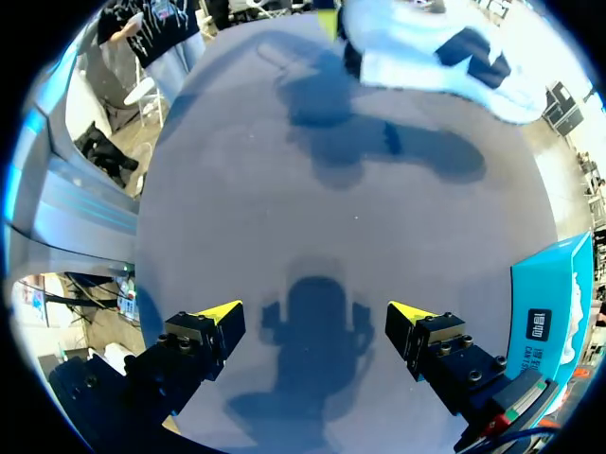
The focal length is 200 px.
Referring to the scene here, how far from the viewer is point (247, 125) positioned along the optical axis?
10.91 inches

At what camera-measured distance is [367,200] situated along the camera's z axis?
247 millimetres

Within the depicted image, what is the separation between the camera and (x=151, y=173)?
264 millimetres

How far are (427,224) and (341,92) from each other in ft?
0.881

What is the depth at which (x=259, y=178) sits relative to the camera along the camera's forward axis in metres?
0.255

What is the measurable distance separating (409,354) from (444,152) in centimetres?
32.0

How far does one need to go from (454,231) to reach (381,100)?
0.833 feet

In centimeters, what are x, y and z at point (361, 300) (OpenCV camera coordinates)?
(5.3, 8.0, 22.1)

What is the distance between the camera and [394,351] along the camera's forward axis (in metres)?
0.206

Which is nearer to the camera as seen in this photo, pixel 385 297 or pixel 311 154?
pixel 385 297

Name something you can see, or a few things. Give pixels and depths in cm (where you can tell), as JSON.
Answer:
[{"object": "shoe", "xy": [425, 48]}, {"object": "table", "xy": [285, 189], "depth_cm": 25.1}]

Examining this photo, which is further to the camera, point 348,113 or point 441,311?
point 348,113

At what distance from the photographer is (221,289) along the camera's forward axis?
0.225 m

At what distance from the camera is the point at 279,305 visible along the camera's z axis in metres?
0.221

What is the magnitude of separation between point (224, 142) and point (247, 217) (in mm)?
139

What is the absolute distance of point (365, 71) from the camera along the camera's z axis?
0.278 meters

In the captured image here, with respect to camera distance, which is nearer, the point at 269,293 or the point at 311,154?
the point at 269,293

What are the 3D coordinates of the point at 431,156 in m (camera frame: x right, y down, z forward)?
(0.182, -0.121, 0.262)
